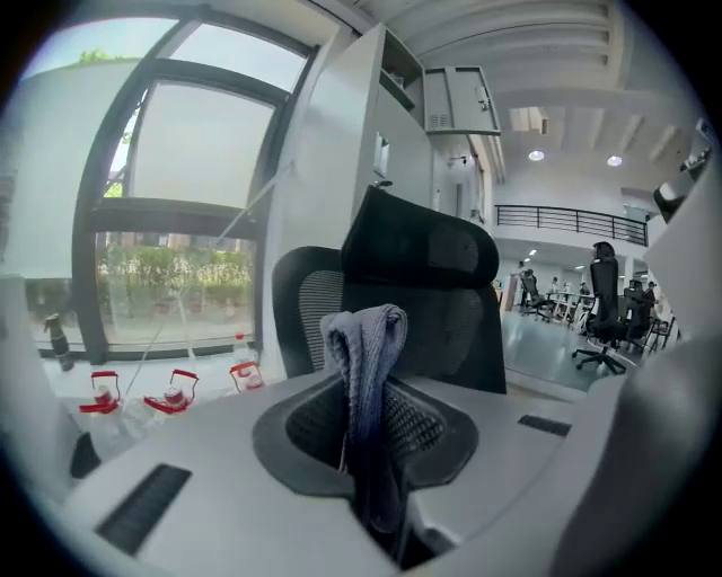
[INFO] range pixel <498, 156> to the chair at pixel <434, 299>: 6864 mm.
[INFO] depth order pixel <351, 130> vs pixel <498, 156> - farther: Pixel <498, 156>.
[INFO] camera depth of the chair at pixel <434, 299>: 339 mm.
[INFO] depth at pixel <410, 308>: 314 mm.
[INFO] 3D dist pixel <351, 130> to pixel <447, 273>: 383 mm.
[INFO] pixel <320, 143> depth beyond pixel <473, 253>: 69 mm.
[INFO] real distance pixel <410, 308> to pixel <473, 253>: 200 mm.
